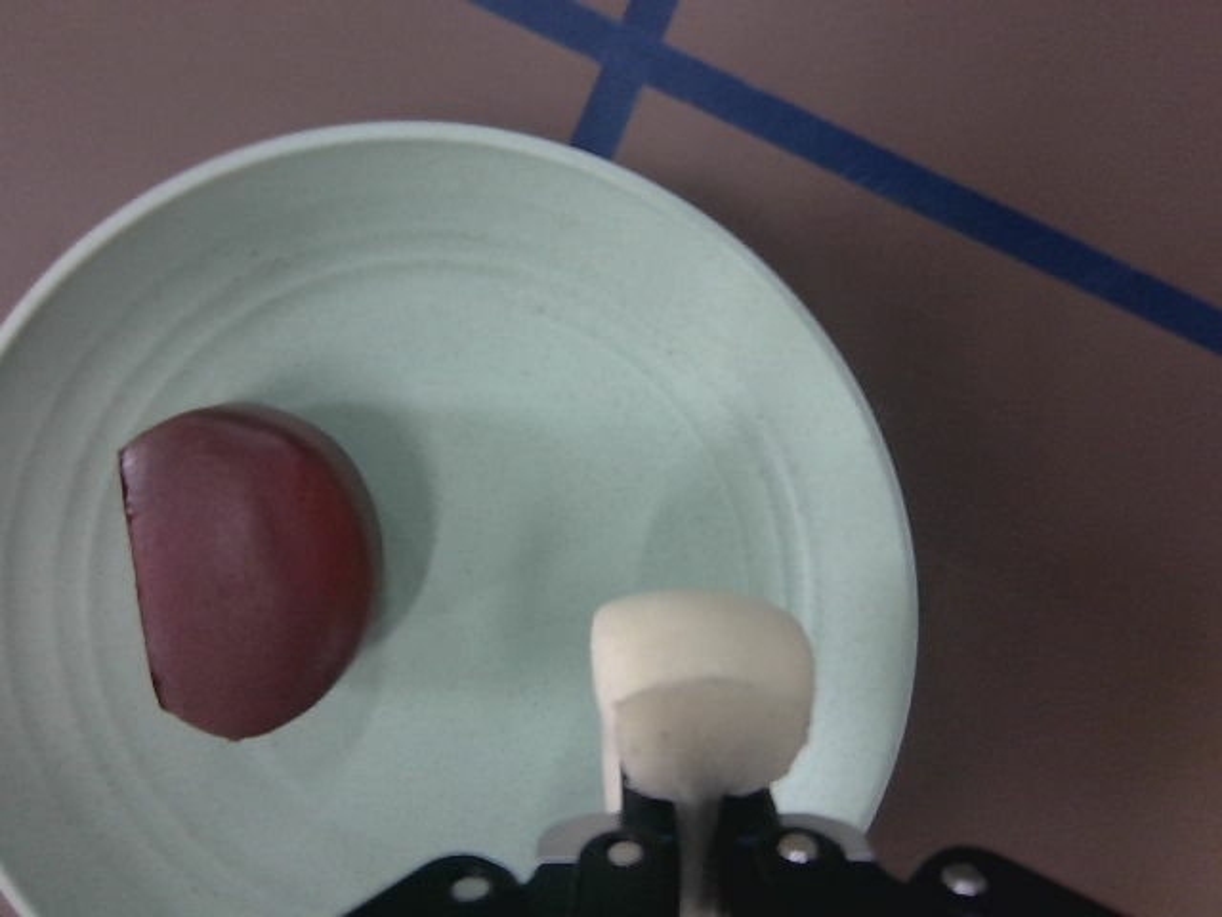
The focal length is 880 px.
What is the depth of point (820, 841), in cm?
11.4
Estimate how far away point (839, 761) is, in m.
0.190
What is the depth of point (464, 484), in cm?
19.7
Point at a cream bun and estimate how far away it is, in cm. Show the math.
Location: (701, 692)
Opposite edges: (596, 700), (812, 700)
Size in pixels = 812 - 596 = 216 px
Actual size ≈ 3.6 cm
Distance = focal length · actual size / size in pixels = 880 · 3.6 / 216 = 14.7 cm
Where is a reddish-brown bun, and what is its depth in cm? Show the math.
Location: (245, 568)
Opposite edges: (232, 408), (282, 725)
Size in pixels = √((282 - 232)² + (725 - 408)²) = 321 px
Actual size ≈ 6.5 cm
Distance = focal length · actual size / size in pixels = 880 · 6.5 / 321 = 17.8 cm
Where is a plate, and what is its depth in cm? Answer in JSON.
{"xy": [573, 344], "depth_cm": 19.5}
